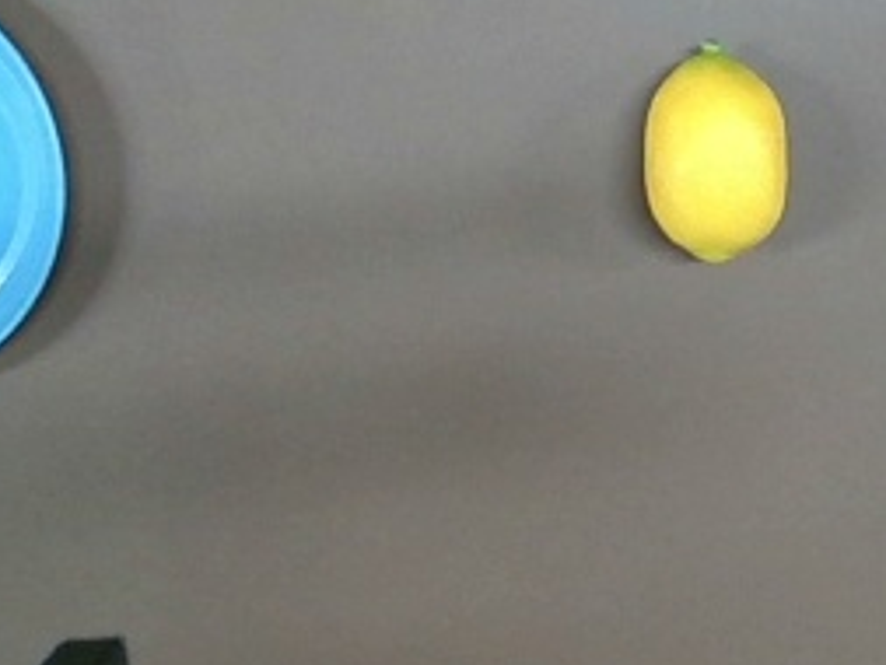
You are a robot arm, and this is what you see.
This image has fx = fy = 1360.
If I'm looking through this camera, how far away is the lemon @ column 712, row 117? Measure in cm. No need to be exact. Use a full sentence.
Measured from the camera, the lemon @ column 712, row 117 is 56 cm away.
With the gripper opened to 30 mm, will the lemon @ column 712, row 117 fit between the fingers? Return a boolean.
false
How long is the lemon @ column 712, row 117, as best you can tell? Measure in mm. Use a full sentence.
Along its longest axis, the lemon @ column 712, row 117 measures 91 mm.
